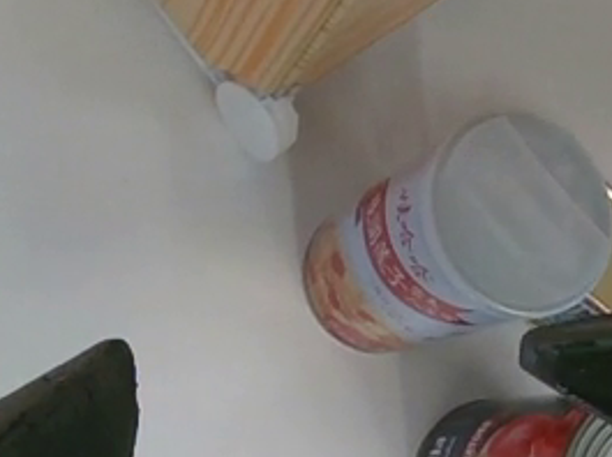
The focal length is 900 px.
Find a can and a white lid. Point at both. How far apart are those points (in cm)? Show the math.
Can: at (486, 236), depth ~ 26.6 cm
White lid: at (520, 206), depth ~ 27.2 cm
Difference across the image ~ 1.4 cm
Depth difference = 27.2 - 26.6 = 0.6 cm
Distance = sqrt(difference across the image**2 + depth difference**2) = sqrt(1.4**2 + 0.6**2) = 1.5 cm
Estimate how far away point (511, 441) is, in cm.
31.1
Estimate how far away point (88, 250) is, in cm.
33.6
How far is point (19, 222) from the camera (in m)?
0.328
